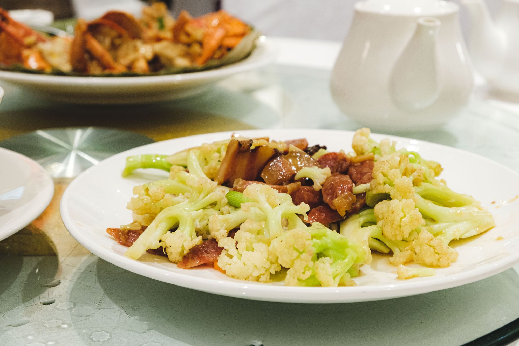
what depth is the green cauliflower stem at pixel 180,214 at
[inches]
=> roughly 16.4 inches
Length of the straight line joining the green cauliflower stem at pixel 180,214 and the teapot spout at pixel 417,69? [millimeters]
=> roughly 255 millimeters
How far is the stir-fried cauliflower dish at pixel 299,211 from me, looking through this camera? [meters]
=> roughly 0.411 meters
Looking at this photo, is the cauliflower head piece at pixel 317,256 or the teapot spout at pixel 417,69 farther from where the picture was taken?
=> the teapot spout
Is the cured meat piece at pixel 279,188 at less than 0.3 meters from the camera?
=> no
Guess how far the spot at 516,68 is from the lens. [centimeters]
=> roughly 74.9 centimeters
